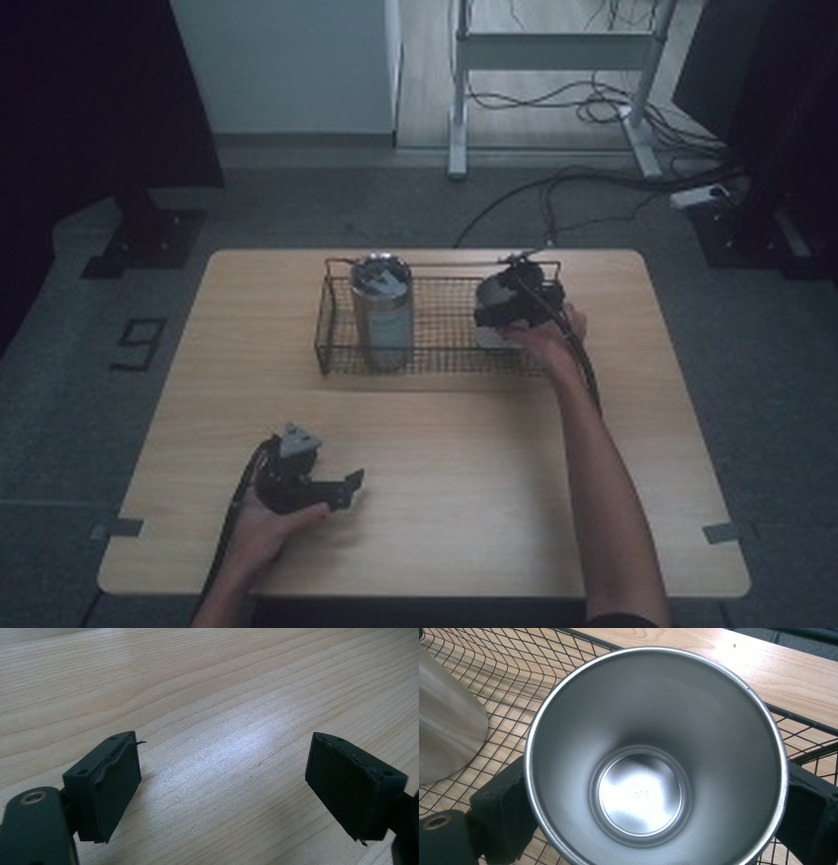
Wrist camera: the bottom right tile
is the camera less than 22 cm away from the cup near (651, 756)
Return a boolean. true
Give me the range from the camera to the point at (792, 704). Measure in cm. approximately 20.0 cm
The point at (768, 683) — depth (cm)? approximately 20.9 cm
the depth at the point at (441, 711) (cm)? approximately 13.8 cm
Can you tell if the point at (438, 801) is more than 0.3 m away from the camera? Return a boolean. false
